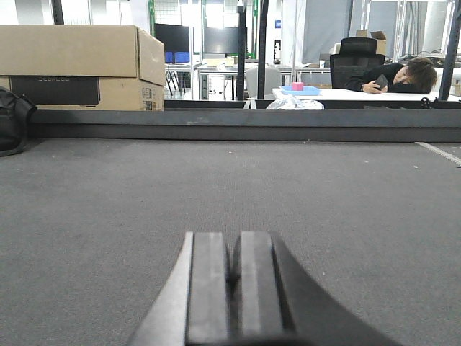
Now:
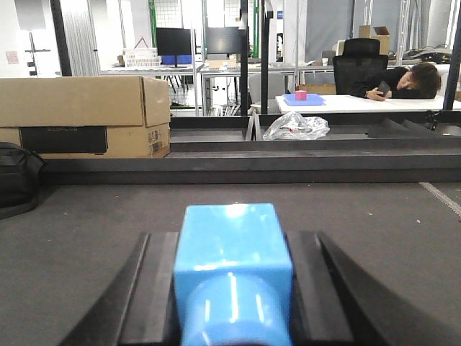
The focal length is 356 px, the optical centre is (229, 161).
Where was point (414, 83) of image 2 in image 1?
[410, 77]
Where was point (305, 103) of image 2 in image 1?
[302, 93]
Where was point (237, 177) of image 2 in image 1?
[231, 133]
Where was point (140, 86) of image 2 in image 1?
[135, 35]
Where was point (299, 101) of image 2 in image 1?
[295, 91]
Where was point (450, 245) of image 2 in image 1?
[448, 183]
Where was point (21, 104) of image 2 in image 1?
[13, 52]
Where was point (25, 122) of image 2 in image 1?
[16, 70]
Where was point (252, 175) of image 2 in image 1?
[247, 131]
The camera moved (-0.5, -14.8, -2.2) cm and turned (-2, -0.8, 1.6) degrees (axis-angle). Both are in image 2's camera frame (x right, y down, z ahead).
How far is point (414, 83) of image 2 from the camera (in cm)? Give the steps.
Match in image 1: (410, 77)
Lens distortion: small
With the camera's turn undone = (410, 77) rotated by (2, 0.8, -1.6) degrees = (415, 58)
Shift in y = 58 - 83 = -25 px
Pixels from centre = 58 - 161 = -103 px
Depth = (focal length × move down - pixels from centre × move ahead) / shift = (356 × (-14.8) - (-103) × (-2.2)) / (-25) = (-5268.8 - 226.6) / (-25) = -5495.4 / (-25) = 219.8 cm
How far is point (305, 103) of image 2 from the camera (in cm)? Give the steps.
Match in image 1: (302, 93)
Lens distortion: small
With the camera's turn undone = (302, 93) rotated by (2, 0.8, -1.6) degrees = (306, 78)
Shift in y = 78 - 103 = -25 px
Pixels from centre = 78 - 161 = -83 px
Depth = (focal length × move down - pixels from centre × move ahead) / shift = (356 × (-14.8) - (-83) × (-2.2)) / (-25) = (-5268.8 - 182.6) / (-25) = -5451.4 / (-25) = 218.1 cm
